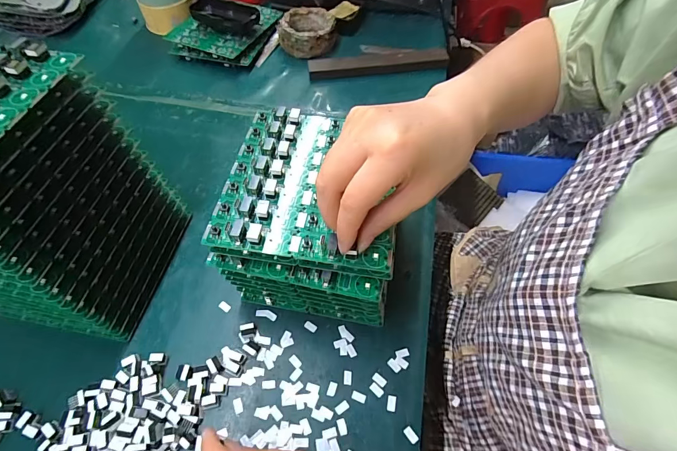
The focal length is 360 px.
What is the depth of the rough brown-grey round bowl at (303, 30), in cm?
59.1
